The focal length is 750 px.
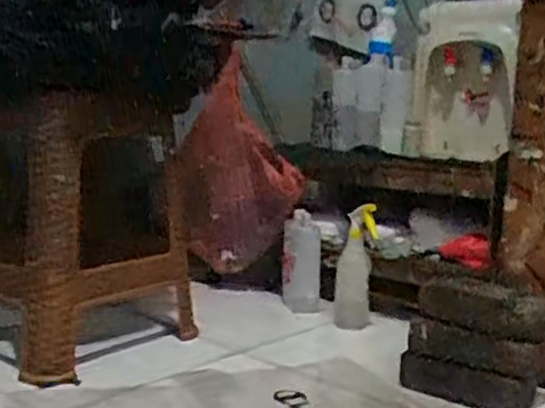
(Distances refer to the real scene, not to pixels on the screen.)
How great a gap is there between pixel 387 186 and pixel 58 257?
0.61m

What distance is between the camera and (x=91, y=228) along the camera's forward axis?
1.21 m

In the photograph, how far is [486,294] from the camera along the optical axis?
1.11 meters

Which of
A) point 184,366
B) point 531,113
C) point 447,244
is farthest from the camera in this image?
point 447,244

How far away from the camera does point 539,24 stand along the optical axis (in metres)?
1.05

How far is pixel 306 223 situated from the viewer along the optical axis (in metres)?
1.51

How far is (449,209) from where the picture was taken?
1.43 m

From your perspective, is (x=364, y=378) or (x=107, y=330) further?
(x=107, y=330)

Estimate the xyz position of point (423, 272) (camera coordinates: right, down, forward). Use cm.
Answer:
(29.2, 13.4, 144.5)

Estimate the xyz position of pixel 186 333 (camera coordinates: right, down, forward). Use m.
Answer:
(-0.159, 0.238, 1.400)

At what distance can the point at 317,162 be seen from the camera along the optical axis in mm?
1476

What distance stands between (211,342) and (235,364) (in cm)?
11.3

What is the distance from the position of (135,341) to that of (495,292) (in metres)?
0.63

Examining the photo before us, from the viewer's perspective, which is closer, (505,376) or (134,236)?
(505,376)

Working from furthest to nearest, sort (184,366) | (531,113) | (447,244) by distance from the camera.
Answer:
(447,244)
(184,366)
(531,113)

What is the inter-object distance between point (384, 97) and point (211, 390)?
652 mm

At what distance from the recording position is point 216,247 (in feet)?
5.07

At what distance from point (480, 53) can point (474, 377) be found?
574 millimetres

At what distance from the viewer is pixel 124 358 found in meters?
1.27

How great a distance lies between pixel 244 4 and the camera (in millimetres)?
1346

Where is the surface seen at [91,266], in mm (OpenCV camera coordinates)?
(-307, 106, 1289)

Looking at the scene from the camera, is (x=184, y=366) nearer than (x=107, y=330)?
Yes

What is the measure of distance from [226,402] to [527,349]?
45.3cm
